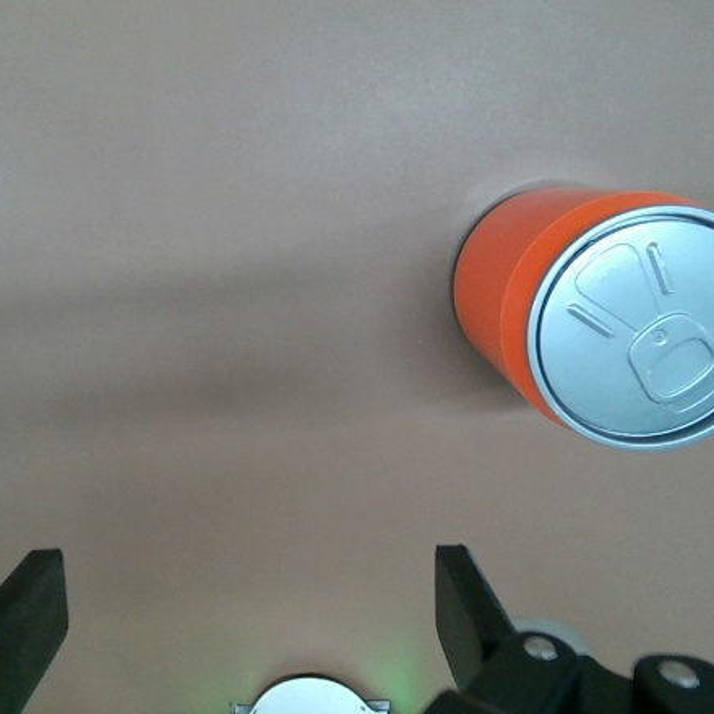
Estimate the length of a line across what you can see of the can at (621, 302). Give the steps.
Physical size ~ 16.3 cm
Endpoints: (562, 422), (675, 195)
Size in the image = sqrt((675 - 562)**2 + (422 - 195)**2) = 254 px
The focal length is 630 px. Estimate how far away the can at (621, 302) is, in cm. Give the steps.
Distance = focal length * physical size / size in the image = 630 * 16.3 / 254 = 40.4 cm
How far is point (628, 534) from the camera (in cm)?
66.0
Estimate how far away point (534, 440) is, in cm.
64.2
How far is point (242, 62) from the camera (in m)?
0.573
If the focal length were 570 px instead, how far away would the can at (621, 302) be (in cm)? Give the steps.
Distance = focal length * physical size / size in the image = 570 * 16.3 / 254 = 36.6 cm
